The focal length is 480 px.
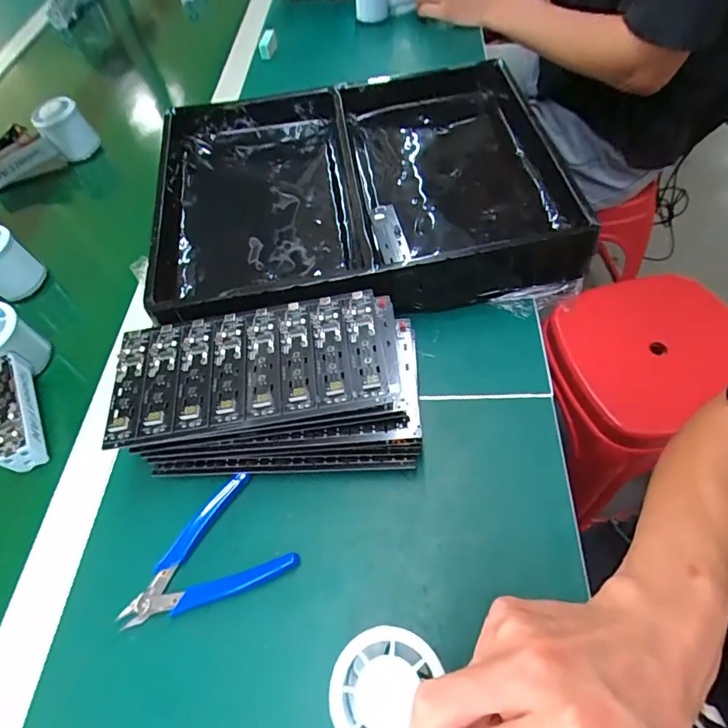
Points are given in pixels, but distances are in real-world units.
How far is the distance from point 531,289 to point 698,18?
15.98 inches

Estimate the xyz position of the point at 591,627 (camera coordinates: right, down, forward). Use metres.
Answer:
(0.103, 0.119, 0.216)

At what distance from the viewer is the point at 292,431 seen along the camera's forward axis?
1.082ft

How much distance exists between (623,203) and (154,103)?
4.398 ft

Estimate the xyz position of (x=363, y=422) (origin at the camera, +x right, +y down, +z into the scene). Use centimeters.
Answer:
(0.0, 4.0, 32.8)

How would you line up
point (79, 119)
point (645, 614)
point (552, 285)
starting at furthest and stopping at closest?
point (79, 119) → point (552, 285) → point (645, 614)

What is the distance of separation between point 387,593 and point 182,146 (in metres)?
0.496

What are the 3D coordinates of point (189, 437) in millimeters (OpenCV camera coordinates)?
(-118, 50, 326)

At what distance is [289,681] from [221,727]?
0.045 meters

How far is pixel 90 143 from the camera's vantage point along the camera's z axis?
0.648m

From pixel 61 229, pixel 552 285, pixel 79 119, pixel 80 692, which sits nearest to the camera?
pixel 80 692

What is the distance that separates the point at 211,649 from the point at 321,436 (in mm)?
149

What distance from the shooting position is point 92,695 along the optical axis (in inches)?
11.68

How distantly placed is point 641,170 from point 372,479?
73.7cm

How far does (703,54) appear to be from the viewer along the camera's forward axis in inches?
23.07

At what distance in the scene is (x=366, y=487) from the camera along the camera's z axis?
1.134 ft

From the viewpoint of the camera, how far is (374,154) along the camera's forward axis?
0.492m

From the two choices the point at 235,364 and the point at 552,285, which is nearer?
the point at 235,364

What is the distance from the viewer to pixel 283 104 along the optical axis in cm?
54.7

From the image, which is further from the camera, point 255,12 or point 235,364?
point 255,12

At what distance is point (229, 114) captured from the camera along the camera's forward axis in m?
0.561

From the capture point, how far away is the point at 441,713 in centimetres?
19.0

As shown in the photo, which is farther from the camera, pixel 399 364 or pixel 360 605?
pixel 399 364
